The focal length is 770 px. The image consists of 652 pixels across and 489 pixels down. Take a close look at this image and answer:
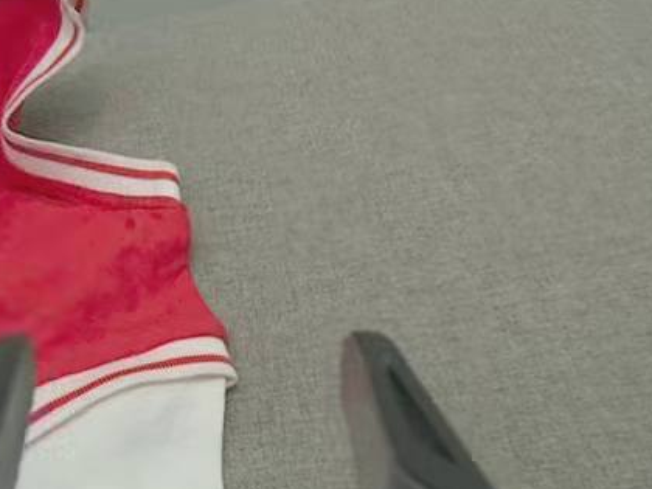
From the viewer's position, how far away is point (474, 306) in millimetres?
249

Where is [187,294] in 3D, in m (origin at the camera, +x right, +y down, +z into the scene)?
(-0.045, 0.016, 0.246)

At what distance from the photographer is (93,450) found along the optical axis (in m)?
0.195

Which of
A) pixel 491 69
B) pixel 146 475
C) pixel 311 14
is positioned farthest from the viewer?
pixel 311 14

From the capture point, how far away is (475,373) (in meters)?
0.234

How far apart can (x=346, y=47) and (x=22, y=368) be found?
295 mm

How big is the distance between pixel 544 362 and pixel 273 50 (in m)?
0.200

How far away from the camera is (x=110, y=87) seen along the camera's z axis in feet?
1.157

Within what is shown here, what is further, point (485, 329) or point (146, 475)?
point (485, 329)

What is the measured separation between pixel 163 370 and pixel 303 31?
0.722 feet

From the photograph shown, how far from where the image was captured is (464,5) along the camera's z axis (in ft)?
1.266

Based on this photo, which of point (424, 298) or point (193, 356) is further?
point (424, 298)

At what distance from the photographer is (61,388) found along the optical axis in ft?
0.677

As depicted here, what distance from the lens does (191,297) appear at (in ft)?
0.803

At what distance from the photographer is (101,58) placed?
37.7cm

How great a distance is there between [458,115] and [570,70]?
2.19 inches

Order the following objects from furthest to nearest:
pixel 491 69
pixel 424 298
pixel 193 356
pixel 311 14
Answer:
pixel 311 14, pixel 491 69, pixel 424 298, pixel 193 356

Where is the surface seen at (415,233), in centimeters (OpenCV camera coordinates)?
(2.9, -0.4, 27.1)

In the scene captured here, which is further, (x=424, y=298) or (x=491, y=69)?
(x=491, y=69)

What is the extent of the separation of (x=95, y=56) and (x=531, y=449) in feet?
0.912

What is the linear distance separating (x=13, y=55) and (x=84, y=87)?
5.8 cm

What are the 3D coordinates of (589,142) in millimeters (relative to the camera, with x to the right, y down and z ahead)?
(94, -38, 303)

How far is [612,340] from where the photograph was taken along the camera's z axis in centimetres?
24.1
